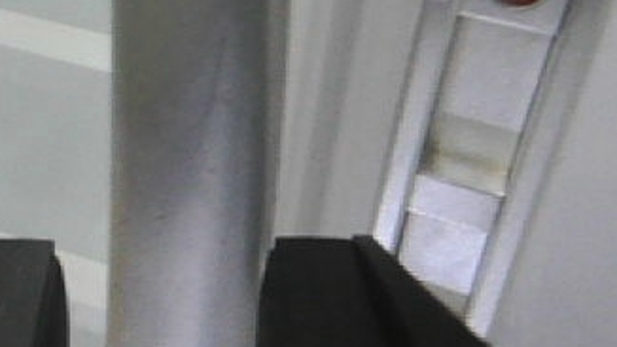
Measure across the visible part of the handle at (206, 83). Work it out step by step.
True span ~ 2.4 cm
Edges: (114, 82), (279, 84)
Span in the image = sqrt((279 - 114)**2 + (84 - 82)**2) = 165 px
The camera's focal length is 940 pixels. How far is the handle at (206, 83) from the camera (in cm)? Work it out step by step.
Depth = focal length * true span / span in the image = 940 * 2.4 / 165 = 13.7 cm
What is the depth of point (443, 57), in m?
0.242
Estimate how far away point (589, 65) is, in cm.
23.0
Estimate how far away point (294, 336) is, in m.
0.092
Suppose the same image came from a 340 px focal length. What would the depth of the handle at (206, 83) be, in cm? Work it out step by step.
Depth = focal length * true span / span in the image = 340 * 2.4 / 165 = 4.9 cm
